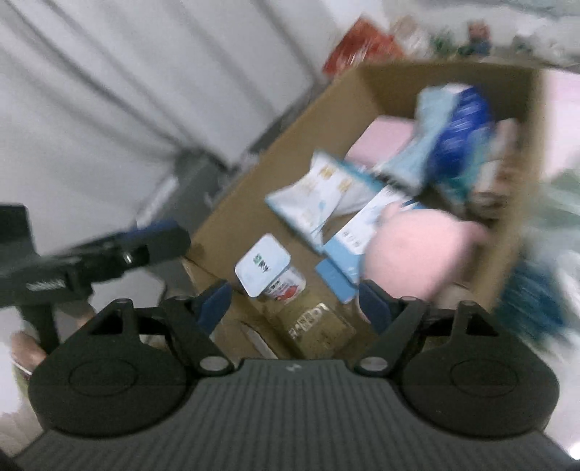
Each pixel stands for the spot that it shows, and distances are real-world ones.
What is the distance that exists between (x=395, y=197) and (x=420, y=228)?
0.104 m

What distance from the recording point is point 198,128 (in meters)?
1.070

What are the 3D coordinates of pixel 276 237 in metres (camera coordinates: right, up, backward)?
(-0.025, -0.017, -0.380)

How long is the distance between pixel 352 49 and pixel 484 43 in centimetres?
84.5

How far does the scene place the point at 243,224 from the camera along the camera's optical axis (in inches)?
13.80

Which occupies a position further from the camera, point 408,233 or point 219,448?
point 408,233

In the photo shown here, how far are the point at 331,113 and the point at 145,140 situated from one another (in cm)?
105.6

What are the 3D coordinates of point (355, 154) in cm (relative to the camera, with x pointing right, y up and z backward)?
(9.1, 10.3, -38.4)

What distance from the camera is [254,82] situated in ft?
4.131

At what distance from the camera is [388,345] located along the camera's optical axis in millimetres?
64

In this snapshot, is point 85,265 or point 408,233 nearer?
point 85,265

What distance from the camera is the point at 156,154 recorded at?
116.7cm

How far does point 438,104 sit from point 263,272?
30.6 cm

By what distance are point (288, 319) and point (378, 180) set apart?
20.9cm

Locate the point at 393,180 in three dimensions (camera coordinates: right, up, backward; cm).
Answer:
(12.0, 5.3, -31.2)

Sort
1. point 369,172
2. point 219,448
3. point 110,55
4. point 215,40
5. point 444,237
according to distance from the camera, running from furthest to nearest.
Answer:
point 215,40
point 110,55
point 369,172
point 444,237
point 219,448

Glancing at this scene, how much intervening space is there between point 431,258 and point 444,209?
0.360 ft

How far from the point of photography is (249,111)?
1285mm

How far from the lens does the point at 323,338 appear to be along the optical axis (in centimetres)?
25.6

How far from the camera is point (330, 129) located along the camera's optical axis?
37.8 cm

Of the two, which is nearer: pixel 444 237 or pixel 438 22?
pixel 444 237

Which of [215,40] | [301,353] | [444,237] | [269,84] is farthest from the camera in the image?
[269,84]

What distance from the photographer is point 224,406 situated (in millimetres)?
44
